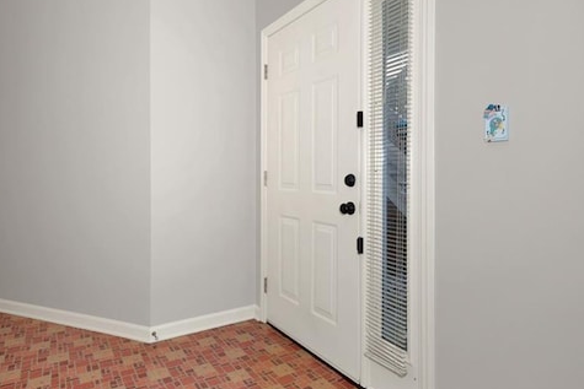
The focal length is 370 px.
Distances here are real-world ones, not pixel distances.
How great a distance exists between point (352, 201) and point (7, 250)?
2.91 metres

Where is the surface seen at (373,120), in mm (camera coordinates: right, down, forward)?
(421, -393, 1983)

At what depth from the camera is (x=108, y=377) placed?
2.15 metres

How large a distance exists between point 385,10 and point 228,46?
1.44m

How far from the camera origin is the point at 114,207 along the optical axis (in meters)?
2.69

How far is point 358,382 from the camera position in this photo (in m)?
2.14

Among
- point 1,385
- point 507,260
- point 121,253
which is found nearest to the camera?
point 507,260

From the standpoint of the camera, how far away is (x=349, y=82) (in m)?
2.09

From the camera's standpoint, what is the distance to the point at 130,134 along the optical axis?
2.63m

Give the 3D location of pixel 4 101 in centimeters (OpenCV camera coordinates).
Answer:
(-245, -79, 294)

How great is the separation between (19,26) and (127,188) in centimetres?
173

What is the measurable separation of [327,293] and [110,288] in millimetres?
1639

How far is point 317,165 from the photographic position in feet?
7.82

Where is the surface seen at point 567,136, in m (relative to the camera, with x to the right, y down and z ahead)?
(0.88, -0.19, 1.27)

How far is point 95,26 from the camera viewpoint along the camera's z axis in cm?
266

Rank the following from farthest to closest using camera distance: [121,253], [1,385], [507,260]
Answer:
1. [121,253]
2. [1,385]
3. [507,260]

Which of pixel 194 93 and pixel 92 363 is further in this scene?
pixel 194 93

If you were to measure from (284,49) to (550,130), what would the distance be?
183cm

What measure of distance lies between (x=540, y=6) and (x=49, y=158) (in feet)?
10.5

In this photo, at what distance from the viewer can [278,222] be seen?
2.81m

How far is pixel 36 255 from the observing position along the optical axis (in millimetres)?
2899

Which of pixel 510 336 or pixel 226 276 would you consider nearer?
pixel 510 336

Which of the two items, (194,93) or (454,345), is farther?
(194,93)
